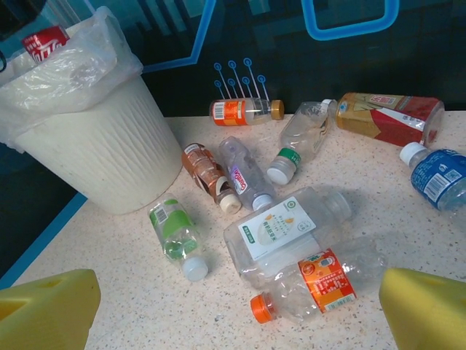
In a depth image where larger numbers mean farther from the camera, which would have the larger value, the orange-labelled bottle at (245, 111) or the orange-capped bottle at (320, 281)?

the orange-labelled bottle

To drag the amber bottle at (389, 117) away from the centre of the photo, which way should it be pulled, right or left?

right

If the green-labelled bottle at (175, 230) slid steadily leftward across the picture while the white-labelled bottle at (284, 230) stayed put, would their side-to-side gap shrink at first?

no

Which side edge of the image does the orange-capped bottle at (320, 281) manage to be nearer to than the orange-labelled bottle at (245, 111), right or left?

right

After the wrist spins the camera 360 degrees about its viewing axis, where does the bin at (95, 152) appear, left or right?

left

Suppose the orange-capped bottle at (320, 281) leans over sideways onto the green-labelled bottle at (175, 230). Which side of the orange-capped bottle at (320, 281) should be propped, right or left, camera's view?

left

